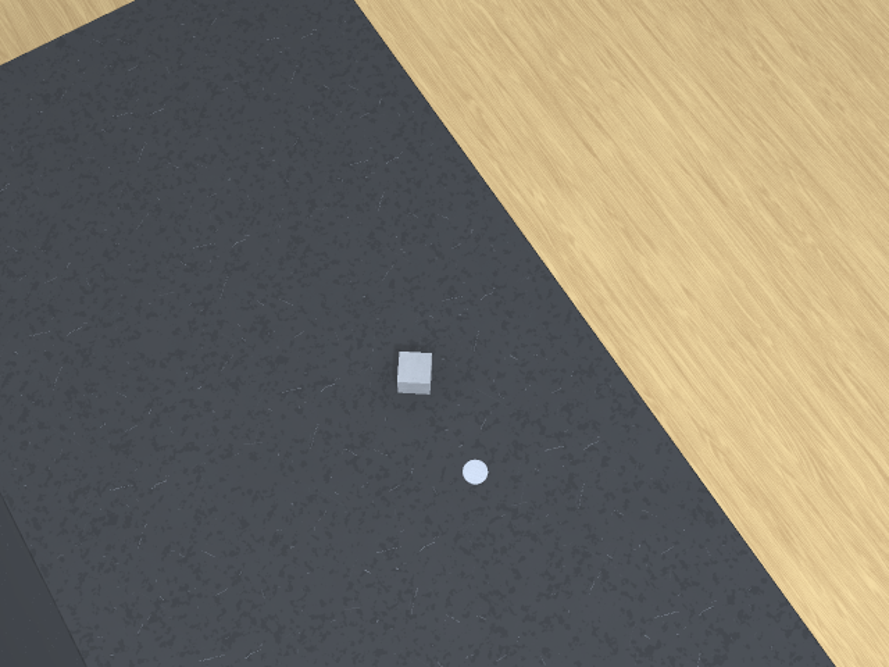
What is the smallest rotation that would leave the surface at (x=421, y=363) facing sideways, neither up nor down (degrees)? around 90°
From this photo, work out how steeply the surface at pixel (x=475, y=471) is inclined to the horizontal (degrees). around 0°
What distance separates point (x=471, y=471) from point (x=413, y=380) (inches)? around 4 inches
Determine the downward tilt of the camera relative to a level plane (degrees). around 68°
